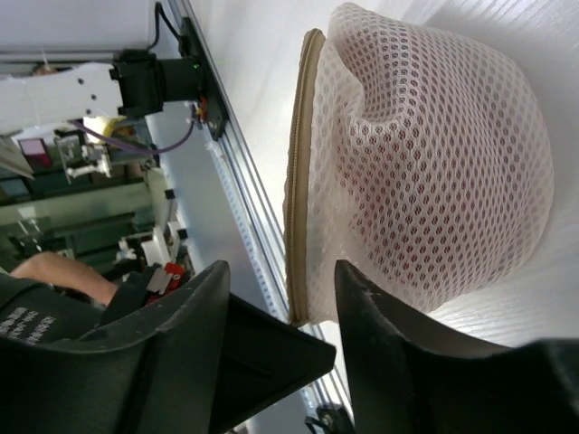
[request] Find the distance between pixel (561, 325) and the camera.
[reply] around 18.1 centimeters
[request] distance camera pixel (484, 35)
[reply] around 18.1 centimeters
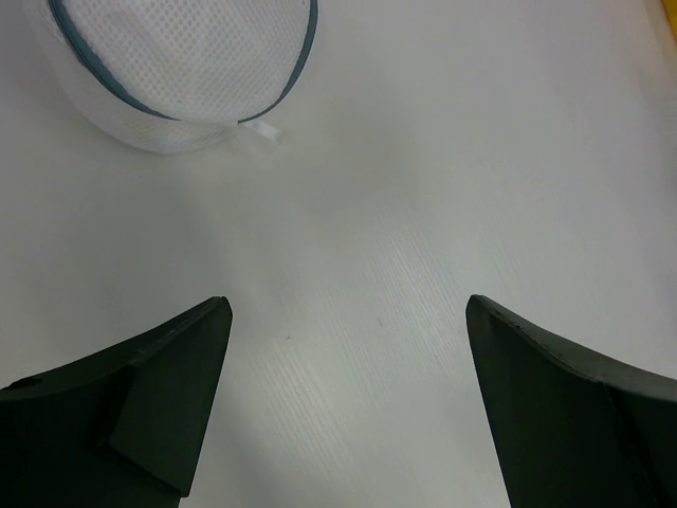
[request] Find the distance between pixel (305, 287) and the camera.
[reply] around 37.2 centimeters
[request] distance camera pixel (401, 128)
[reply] around 41.0 centimeters
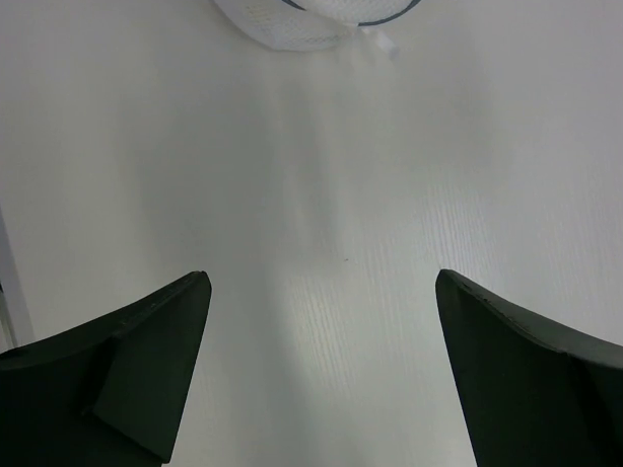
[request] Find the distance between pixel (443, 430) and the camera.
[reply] around 36.6 centimeters
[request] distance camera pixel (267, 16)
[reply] around 29.0 centimeters
